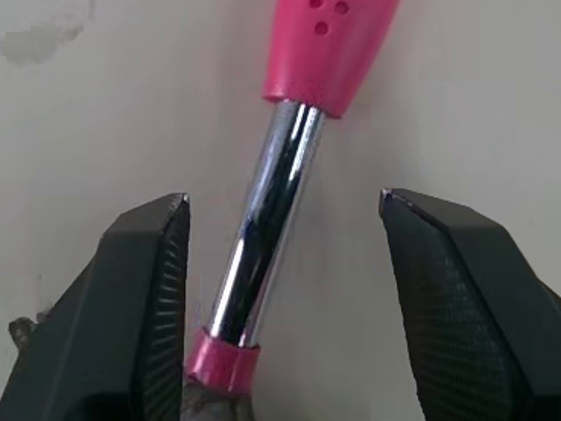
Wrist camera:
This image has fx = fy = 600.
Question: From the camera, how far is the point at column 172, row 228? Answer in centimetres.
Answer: 8.2

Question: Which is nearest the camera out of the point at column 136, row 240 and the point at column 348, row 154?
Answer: point at column 136, row 240

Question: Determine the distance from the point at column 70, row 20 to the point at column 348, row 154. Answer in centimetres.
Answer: 6.4

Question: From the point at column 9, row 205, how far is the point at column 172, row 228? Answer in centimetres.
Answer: 5.4

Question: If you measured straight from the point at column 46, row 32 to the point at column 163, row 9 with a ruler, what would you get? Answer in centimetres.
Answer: 2.6

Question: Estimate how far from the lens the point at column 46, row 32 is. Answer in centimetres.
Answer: 11.9

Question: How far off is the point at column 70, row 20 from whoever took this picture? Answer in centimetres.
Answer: 11.9

